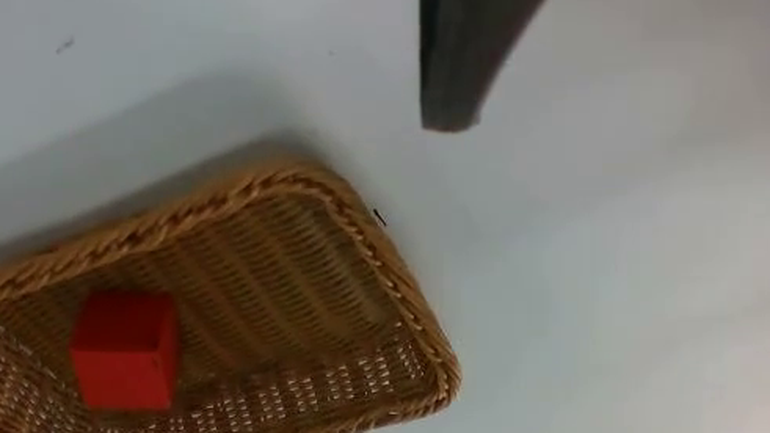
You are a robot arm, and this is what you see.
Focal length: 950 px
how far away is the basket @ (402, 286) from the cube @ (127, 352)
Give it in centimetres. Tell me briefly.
About 15.9 centimeters, straight-line.
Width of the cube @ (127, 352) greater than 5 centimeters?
yep
